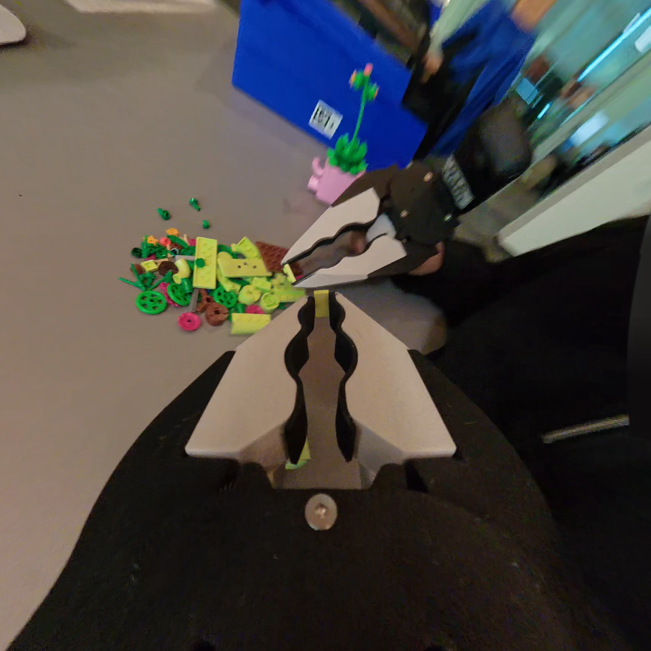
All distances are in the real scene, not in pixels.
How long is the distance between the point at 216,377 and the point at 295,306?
0.162ft

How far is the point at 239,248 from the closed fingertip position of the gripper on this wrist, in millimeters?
130

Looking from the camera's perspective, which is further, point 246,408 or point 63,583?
point 246,408

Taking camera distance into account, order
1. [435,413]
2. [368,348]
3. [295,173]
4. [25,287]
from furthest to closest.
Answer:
1. [295,173]
2. [25,287]
3. [368,348]
4. [435,413]

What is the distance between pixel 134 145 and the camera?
0.830 ft

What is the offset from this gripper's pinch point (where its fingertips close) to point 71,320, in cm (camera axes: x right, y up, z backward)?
(-15.9, -1.1, -1.8)

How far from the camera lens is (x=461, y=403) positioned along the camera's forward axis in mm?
77

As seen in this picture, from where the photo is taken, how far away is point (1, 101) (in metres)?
0.208

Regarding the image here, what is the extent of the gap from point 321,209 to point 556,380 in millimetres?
309

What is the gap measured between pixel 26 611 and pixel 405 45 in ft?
5.845

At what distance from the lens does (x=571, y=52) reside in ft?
12.455

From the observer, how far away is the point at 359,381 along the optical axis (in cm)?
8.3

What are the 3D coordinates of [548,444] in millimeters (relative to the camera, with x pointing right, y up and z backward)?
(169, -90, -207)

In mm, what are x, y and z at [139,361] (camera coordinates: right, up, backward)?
(-122, -24, -180)

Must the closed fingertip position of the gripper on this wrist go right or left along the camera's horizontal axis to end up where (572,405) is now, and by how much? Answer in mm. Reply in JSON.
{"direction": "right", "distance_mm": 187}

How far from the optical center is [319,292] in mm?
153

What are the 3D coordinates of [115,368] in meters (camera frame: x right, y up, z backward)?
(-0.131, -0.027, -0.171)

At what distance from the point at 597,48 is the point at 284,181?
19.983 ft

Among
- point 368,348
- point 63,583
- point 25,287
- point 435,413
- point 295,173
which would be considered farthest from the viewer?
point 295,173

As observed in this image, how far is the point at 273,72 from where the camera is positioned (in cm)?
36.3

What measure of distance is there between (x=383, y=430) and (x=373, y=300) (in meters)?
0.271

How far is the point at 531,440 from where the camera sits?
21.6 cm

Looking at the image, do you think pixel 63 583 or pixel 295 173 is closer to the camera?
pixel 63 583

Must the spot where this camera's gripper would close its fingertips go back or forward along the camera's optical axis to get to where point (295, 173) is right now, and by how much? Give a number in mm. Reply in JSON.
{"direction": "forward", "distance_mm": 213}

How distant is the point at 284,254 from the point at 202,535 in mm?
253

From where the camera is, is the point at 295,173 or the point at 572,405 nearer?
the point at 572,405

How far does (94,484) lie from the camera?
0.145m
